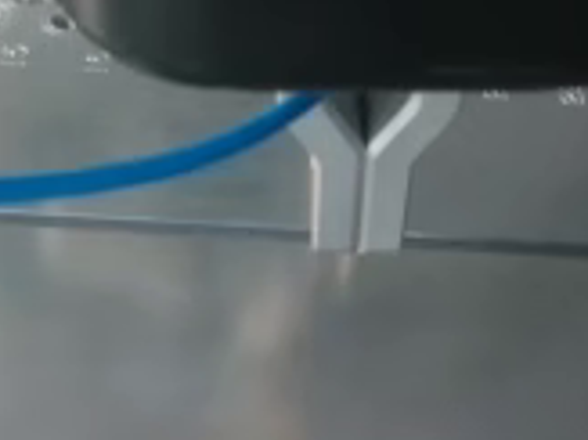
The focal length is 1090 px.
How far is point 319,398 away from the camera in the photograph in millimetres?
205

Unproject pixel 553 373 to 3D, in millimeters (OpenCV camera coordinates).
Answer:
(51, 30, 216)

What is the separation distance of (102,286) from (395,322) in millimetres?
59

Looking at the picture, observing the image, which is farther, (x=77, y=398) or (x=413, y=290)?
(x=413, y=290)

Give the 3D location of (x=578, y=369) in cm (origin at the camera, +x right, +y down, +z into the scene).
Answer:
(5.6, 2.9, 21.7)

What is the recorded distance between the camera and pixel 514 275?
233 millimetres

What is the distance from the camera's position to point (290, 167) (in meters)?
0.247

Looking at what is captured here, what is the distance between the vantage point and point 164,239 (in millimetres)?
228

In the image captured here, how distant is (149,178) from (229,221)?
2.0 cm

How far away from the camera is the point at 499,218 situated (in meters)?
0.245

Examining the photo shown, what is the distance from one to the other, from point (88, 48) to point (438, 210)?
0.314ft

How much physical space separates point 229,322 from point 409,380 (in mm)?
36

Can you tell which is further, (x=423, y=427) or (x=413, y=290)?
(x=413, y=290)

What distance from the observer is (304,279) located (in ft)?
0.738

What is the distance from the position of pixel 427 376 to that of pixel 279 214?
4.9 cm

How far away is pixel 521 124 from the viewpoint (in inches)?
10.58

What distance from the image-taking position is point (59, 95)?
0.838 feet

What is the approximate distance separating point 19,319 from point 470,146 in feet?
0.373

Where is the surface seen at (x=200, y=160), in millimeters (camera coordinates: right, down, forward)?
(-20, -13, 238)

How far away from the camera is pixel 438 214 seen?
24.3 cm
